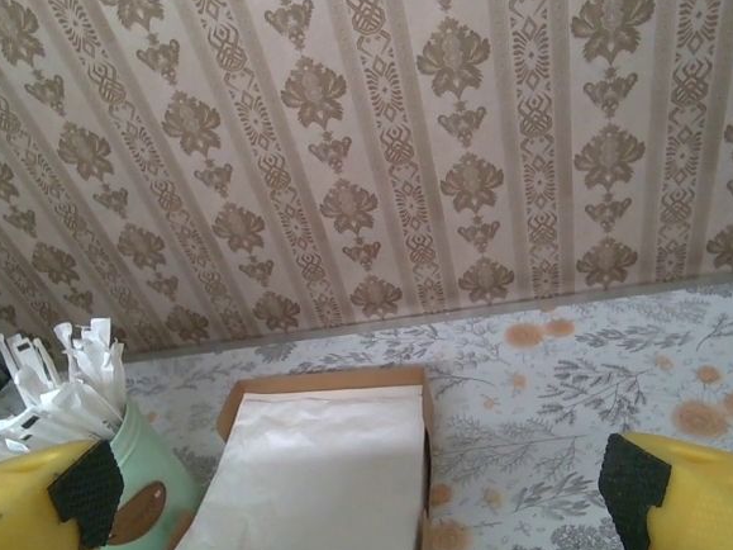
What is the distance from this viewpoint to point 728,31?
0.442 meters

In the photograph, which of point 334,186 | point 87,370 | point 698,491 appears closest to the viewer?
point 698,491

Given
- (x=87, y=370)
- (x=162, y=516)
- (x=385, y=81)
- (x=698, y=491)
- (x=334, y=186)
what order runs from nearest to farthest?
(x=698, y=491) → (x=87, y=370) → (x=162, y=516) → (x=385, y=81) → (x=334, y=186)

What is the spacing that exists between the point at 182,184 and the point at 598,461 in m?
0.517

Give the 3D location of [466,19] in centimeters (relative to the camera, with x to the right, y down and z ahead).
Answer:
(9.2, -23.4, 45.1)

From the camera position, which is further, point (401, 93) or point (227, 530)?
point (401, 93)

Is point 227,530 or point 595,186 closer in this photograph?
point 227,530

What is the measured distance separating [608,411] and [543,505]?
0.115 meters

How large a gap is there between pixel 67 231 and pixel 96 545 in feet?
2.142

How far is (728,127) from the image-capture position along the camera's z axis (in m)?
0.491

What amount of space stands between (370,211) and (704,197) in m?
0.364

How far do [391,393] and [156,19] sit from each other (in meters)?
0.433

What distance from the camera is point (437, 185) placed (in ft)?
1.813

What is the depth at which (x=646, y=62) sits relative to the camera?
0.461m

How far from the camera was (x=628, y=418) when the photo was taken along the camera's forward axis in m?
0.452

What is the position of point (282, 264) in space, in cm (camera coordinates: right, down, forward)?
(-10.7, -1.4, 63.4)

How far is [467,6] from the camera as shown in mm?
446

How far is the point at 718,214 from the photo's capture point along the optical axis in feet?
1.795

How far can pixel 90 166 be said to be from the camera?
57.3cm

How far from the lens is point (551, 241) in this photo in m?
0.584

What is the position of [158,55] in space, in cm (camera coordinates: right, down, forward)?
(-21.0, -22.2, 49.0)

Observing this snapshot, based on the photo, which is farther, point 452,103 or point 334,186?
point 334,186

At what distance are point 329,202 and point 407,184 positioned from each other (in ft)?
0.302
